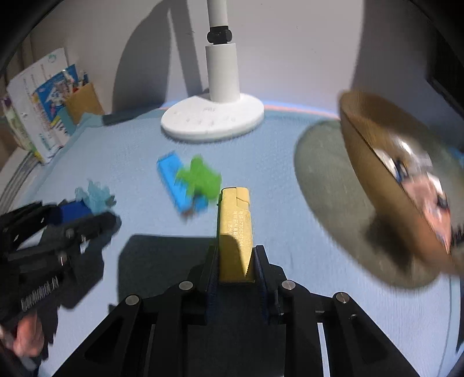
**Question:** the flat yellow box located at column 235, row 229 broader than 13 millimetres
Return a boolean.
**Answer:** True

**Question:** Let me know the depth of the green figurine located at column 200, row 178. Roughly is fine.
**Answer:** 14 centimetres.

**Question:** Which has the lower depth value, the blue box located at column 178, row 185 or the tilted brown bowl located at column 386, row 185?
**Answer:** The tilted brown bowl.

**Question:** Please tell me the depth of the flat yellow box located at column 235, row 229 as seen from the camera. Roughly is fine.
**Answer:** 12 centimetres.

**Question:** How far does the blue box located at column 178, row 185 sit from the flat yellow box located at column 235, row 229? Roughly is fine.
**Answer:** 7 centimetres.

